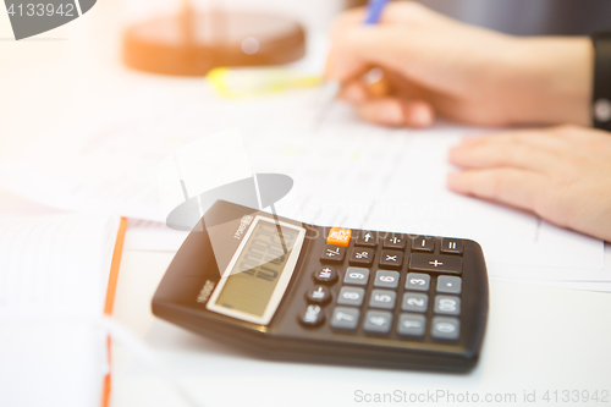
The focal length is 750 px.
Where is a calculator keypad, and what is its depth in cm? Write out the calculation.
Pixel: (389, 285)
Opposite edges: (314, 280), (461, 290)
Span in the image = √((461 - 314)² + (290 - 280)²) = 147 px
Actual span ≈ 6.5 cm
Depth = focal length × actual span / span in the image = 750 × 6.5 / 147 = 33.2 cm
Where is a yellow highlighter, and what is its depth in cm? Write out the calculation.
Pixel: (259, 81)
Opposite edges: (210, 82), (321, 78)
Span in the image = √((321 - 210)² + (82 - 78)²) = 111 px
Actual span ≈ 9.2 cm
Depth = focal length × actual span / span in the image = 750 × 9.2 / 111 = 62.2 cm
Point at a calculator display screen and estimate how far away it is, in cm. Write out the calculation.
Pixel: (258, 270)
Opposite edges: (230, 314), (287, 224)
Span in the image = √((287 - 230)² + (314 - 224)²) = 107 px
Actual span ≈ 4.8 cm
Depth = focal length × actual span / span in the image = 750 × 4.8 / 107 = 33.6 cm
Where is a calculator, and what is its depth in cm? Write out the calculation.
Pixel: (329, 291)
Opposite edges: (165, 274), (485, 311)
Span in the image = √((485 - 165)² + (311 - 274)²) = 322 px
Actual span ≈ 14.1 cm
Depth = focal length × actual span / span in the image = 750 × 14.1 / 322 = 32.8 cm
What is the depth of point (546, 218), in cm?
40.4
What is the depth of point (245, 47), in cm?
65.0
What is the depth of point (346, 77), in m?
0.593
